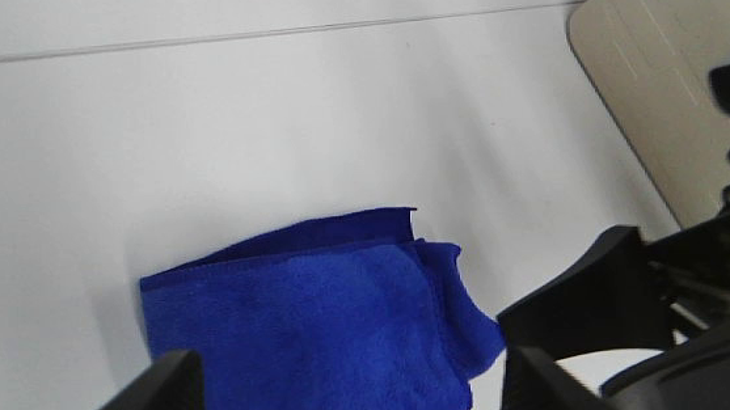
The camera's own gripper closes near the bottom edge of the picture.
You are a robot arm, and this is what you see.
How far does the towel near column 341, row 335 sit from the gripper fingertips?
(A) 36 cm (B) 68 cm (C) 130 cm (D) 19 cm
(D) 19 cm

